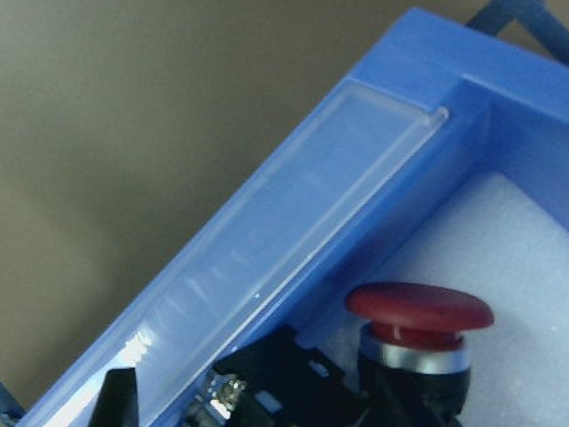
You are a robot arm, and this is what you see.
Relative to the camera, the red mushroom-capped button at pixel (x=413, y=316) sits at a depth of 16 centimetres.
